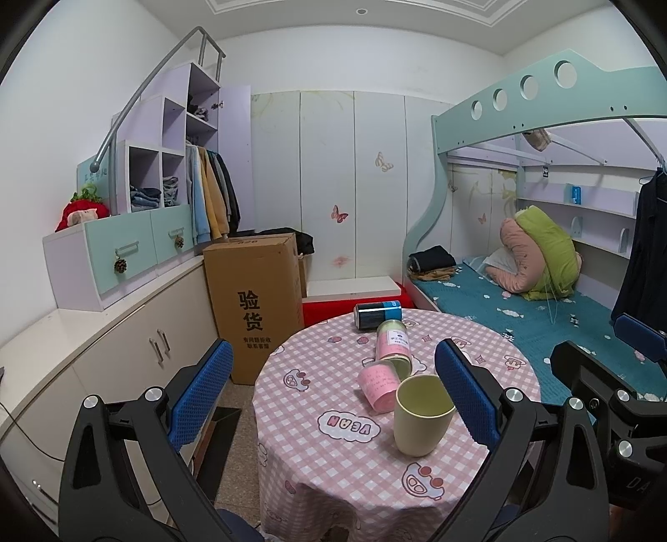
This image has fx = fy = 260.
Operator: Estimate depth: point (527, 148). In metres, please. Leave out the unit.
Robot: 1.568
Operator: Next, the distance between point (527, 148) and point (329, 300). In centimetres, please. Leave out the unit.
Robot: 212.3
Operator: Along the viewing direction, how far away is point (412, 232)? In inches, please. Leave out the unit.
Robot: 74.5
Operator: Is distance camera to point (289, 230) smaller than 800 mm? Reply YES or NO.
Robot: NO
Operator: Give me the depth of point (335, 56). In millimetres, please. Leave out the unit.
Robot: 1495
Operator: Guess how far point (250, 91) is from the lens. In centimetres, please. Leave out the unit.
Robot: 147.9
